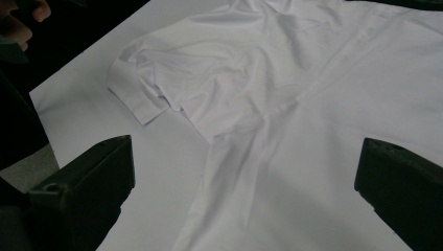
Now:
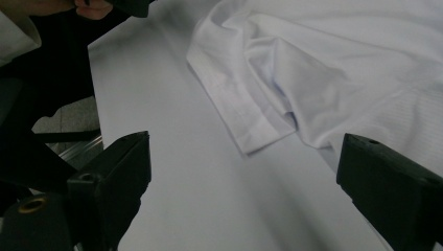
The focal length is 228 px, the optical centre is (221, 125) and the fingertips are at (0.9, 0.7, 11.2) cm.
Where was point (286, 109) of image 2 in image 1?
[159, 94]
